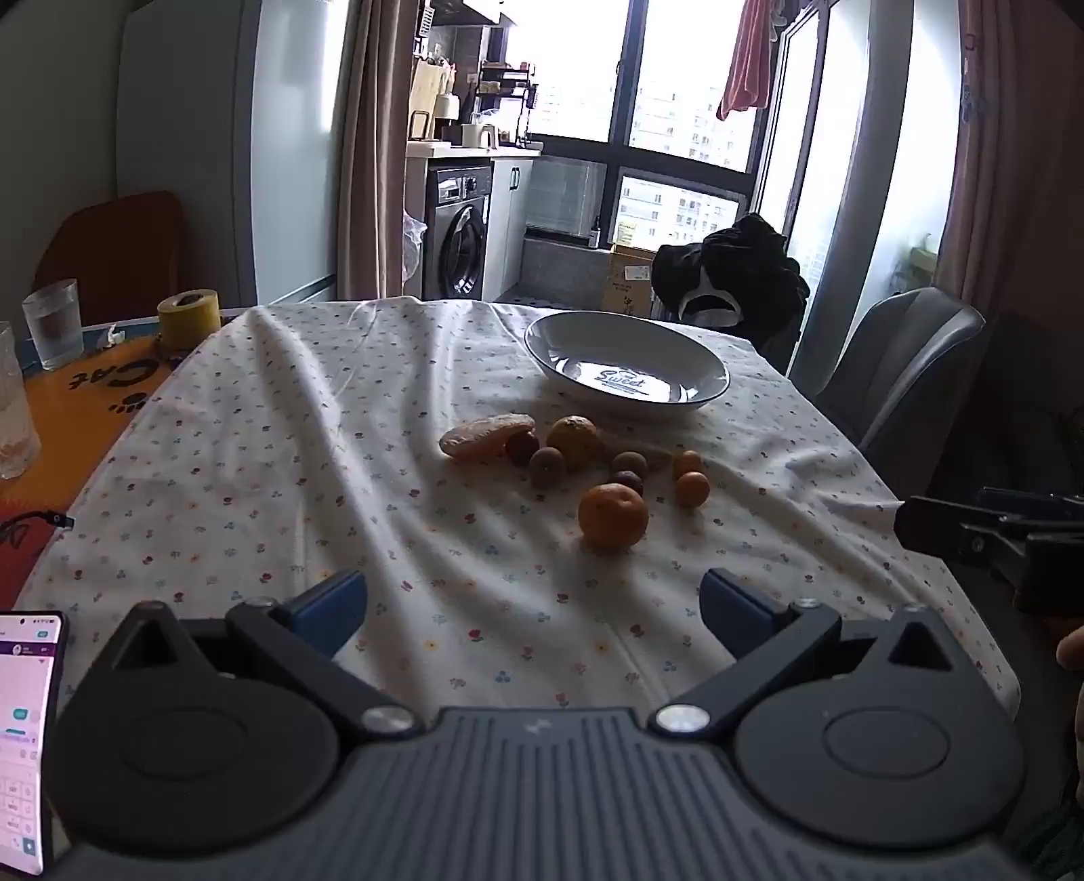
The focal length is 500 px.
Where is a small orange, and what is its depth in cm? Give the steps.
Location: (611, 509)
Endpoints: (578, 517), (648, 517)
Size in pixels = 648 - 578 = 70 px
Real size ≈ 4.3 cm
Distance = focal length * real size / size in pixels = 500 * 4.3 / 70 = 30.7 cm
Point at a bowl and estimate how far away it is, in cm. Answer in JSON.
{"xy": [627, 365], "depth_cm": 52.8}
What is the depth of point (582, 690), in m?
0.225
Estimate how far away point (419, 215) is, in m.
1.574
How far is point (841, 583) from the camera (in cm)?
30.1
